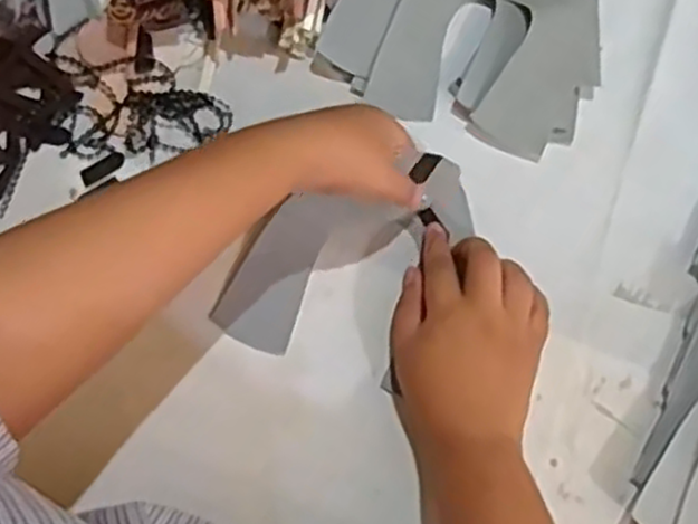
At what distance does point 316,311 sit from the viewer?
0.52 meters

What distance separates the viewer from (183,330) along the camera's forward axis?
0.51 meters

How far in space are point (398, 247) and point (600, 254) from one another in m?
0.13

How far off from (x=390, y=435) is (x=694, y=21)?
355 mm

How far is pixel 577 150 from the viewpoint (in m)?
0.55

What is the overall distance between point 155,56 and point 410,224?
20.7cm

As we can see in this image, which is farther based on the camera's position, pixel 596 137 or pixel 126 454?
pixel 596 137

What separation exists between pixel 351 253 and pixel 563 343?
0.468 ft

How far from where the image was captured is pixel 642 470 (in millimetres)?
508

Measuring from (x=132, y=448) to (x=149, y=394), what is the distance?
32 millimetres

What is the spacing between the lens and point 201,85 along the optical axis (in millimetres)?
543

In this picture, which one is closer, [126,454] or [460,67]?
[126,454]

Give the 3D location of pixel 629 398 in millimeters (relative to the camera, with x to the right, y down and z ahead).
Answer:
(168, 79, 518)

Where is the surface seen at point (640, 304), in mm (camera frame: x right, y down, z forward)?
(182, 24, 530)

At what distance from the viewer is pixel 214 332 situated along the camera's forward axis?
0.51 meters

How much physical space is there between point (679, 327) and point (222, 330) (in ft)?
0.93

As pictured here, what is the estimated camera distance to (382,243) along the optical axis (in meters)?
0.53

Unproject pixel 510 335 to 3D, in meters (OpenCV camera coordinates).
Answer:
(0.092, 0.040, 0.482)

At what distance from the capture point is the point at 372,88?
54.4 cm

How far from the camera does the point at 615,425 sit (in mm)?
516
